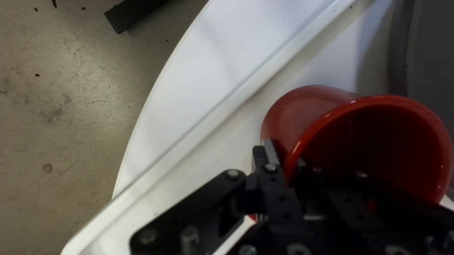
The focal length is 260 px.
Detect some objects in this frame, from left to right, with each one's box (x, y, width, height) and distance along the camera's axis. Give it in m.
1. white plastic tray: [62, 0, 331, 255], 0.216 m
2. black bar: [104, 0, 67, 34], 0.824 m
3. dark gray round object: [388, 0, 66, 142], 0.239 m

